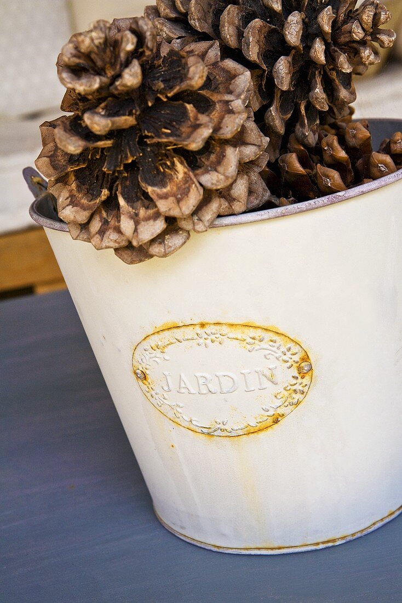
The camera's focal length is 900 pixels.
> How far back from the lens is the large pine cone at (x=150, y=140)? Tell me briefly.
Depth: 35.4 centimetres.
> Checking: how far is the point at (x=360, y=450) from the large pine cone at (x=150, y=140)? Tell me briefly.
roughly 17.8 centimetres
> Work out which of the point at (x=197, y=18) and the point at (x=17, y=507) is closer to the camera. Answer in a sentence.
The point at (x=197, y=18) sits closer.
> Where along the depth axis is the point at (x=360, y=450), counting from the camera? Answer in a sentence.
It's roughly 42.3 centimetres from the lens.
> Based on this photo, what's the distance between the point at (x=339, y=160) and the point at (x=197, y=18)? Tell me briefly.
Just about 8.8 centimetres.
